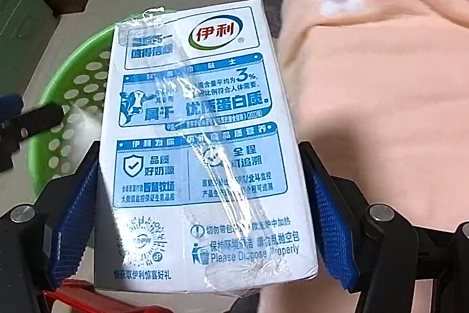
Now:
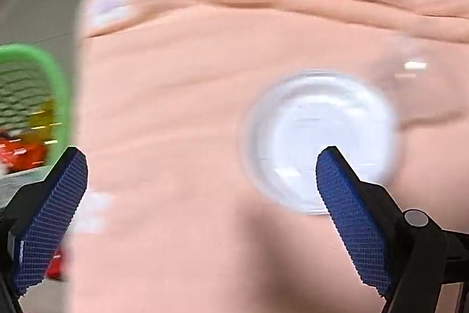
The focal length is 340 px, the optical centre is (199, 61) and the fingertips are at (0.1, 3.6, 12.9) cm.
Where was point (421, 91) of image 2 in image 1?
out of view
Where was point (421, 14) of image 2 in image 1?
out of view
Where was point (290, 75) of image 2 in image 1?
out of view
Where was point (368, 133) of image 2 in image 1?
out of view
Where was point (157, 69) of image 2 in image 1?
[402, 76]
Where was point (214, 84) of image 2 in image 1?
[458, 102]
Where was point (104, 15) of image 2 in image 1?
[335, 4]
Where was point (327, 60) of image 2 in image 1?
out of view
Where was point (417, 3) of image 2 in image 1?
out of view
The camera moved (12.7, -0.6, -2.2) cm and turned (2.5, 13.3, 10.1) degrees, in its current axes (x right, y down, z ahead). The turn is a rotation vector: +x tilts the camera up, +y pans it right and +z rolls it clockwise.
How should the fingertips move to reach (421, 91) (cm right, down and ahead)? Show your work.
Same point in image 1: out of view, so can't triangulate
Estimated depth: about 20.3 cm
Right of the camera: about 15.7 cm
Down from the camera: about 2.1 cm
Offset = (right, down, depth) - fingertips = (15.7, 2.1, 20.3) - (0.1, 3.6, 12.9) = (15.6, -1.5, 7.4) cm
Between the fingers? no
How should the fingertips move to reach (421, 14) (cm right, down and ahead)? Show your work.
Same point in image 1: out of view, so can't triangulate
Estimated depth: about 22.1 cm
Right of the camera: about 17.3 cm
Down from the camera: about -3.6 cm
Offset = (right, down, depth) - fingertips = (17.3, -3.6, 22.1) - (0.1, 3.6, 12.9) = (17.2, -7.2, 9.2) cm
Between the fingers? no
